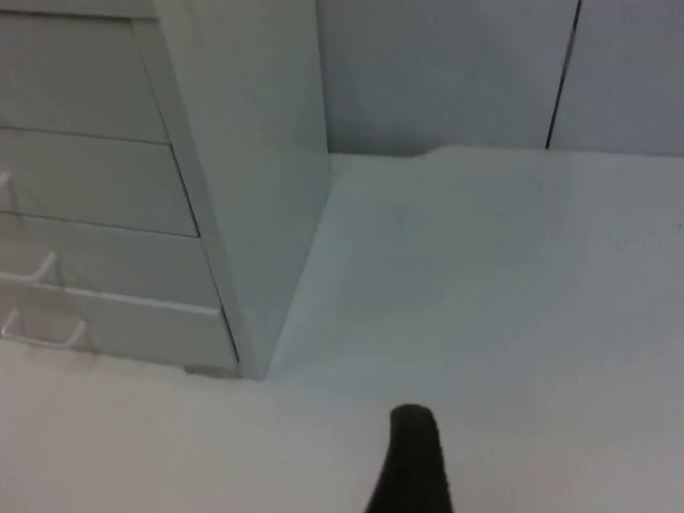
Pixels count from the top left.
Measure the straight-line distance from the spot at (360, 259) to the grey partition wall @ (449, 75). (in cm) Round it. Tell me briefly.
23 cm or so.

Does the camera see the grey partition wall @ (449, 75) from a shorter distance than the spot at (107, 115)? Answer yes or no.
No.

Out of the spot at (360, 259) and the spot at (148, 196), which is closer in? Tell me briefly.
The spot at (148, 196) is closer.

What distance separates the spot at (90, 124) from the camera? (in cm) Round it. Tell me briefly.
Estimated at 39 cm.

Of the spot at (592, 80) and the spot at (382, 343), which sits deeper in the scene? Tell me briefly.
I think the spot at (592, 80).

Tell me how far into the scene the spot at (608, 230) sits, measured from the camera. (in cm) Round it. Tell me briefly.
Depth: 66 cm.

